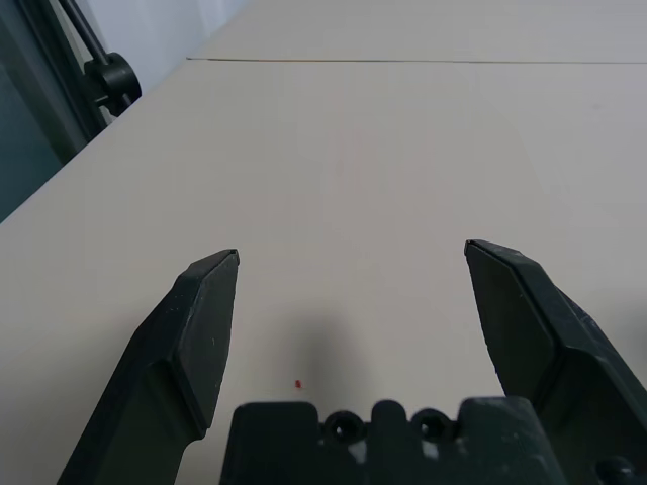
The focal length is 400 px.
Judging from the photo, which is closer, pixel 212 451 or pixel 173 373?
pixel 173 373

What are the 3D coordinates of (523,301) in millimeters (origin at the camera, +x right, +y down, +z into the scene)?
(46, 13, 91)

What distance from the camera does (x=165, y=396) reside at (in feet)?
0.264

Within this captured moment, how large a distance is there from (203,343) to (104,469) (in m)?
0.034

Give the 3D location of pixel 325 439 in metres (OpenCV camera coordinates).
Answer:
(0.000, 0.029, 0.060)

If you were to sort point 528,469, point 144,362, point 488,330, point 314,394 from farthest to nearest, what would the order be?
1. point 314,394
2. point 488,330
3. point 144,362
4. point 528,469

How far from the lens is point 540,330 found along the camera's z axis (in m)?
0.083

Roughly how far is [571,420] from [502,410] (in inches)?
1.03

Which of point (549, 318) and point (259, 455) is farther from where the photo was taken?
point (549, 318)

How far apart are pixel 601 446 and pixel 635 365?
0.424 ft

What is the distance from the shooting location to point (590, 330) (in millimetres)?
80

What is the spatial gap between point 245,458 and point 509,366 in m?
0.069

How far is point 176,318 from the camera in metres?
0.086

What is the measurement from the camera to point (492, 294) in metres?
0.108

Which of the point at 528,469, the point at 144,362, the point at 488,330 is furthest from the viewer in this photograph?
the point at 488,330

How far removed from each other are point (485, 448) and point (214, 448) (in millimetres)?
122

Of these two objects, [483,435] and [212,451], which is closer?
[483,435]

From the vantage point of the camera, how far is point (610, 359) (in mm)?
73

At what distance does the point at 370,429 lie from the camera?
61 millimetres

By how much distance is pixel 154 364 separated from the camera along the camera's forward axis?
0.076 m

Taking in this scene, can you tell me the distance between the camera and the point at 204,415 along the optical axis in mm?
89

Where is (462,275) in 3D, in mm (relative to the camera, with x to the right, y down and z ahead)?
(73, 16, 211)
